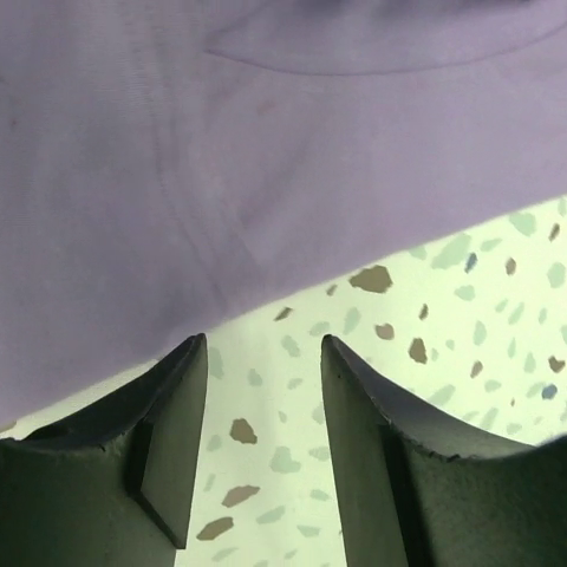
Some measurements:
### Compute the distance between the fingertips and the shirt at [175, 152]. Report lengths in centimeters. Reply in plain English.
Around 8.0 centimeters to the shirt at [175, 152].

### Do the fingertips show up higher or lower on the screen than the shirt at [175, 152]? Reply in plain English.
The fingertips are lower in the picture.

